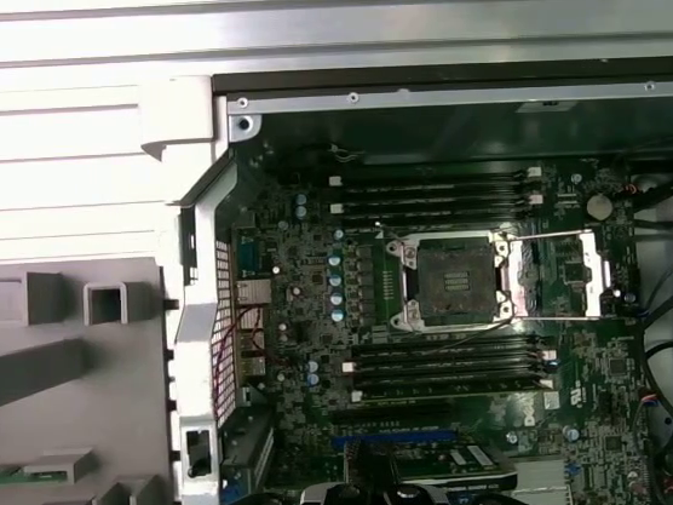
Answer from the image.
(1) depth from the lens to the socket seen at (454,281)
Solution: Looks like 35.8 centimetres.
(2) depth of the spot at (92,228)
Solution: Looks like 38.0 centimetres.
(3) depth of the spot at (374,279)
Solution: Looks like 35.9 centimetres.
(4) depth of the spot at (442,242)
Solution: Looks like 36.0 centimetres.
